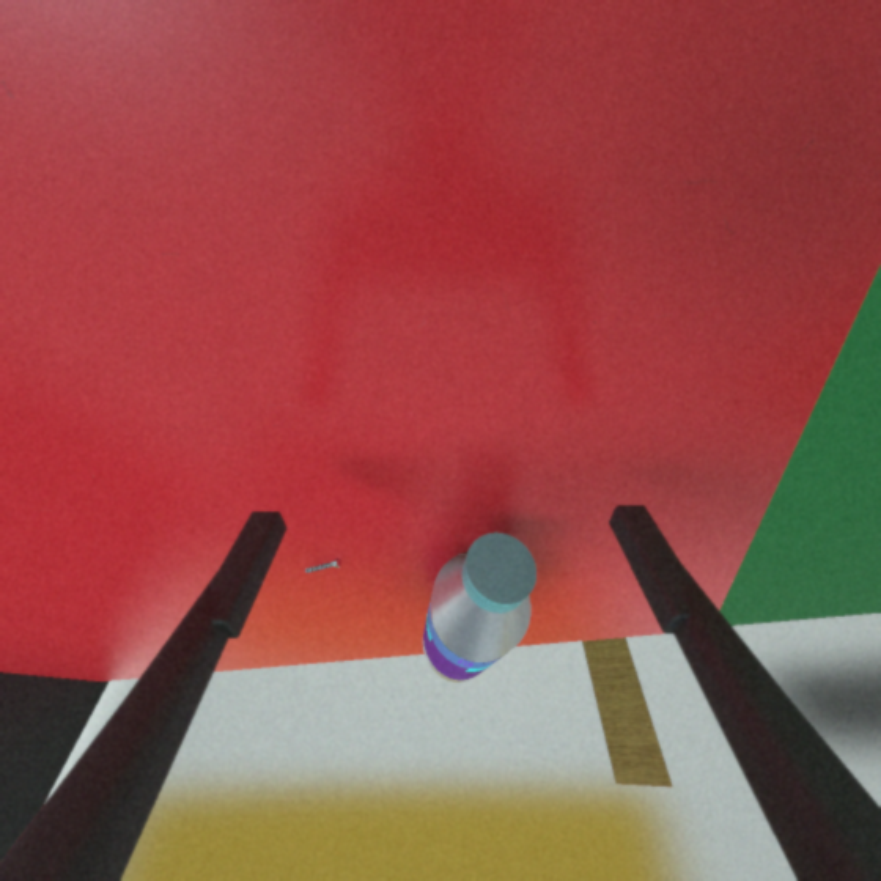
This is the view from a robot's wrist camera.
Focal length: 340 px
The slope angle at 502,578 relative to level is 90°.
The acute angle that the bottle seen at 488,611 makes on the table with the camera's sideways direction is 85°.
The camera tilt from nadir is 49°.
